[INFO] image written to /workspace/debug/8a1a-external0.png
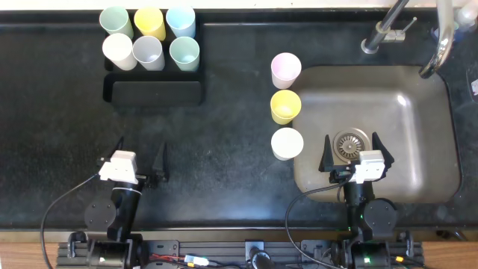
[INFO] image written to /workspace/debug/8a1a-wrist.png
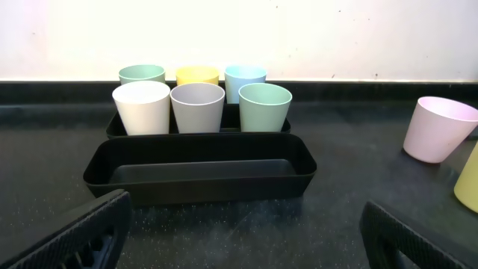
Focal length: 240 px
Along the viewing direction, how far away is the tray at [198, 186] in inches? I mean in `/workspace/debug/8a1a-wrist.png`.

10.2 inches.

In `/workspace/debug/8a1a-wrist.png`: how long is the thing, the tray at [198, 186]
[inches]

10.1 inches or so.

